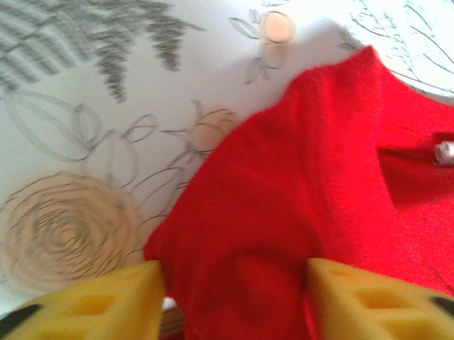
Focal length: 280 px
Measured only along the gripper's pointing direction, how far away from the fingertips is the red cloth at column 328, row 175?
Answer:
0.013 m
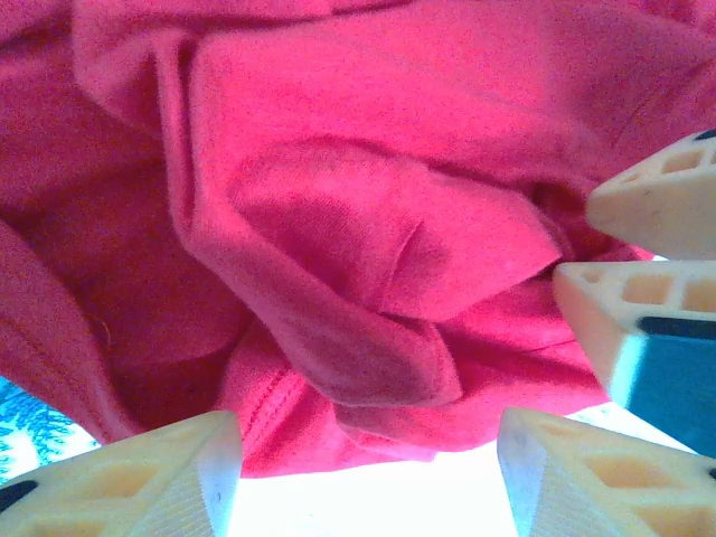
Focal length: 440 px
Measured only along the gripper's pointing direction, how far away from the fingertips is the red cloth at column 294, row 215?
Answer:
0.039 m
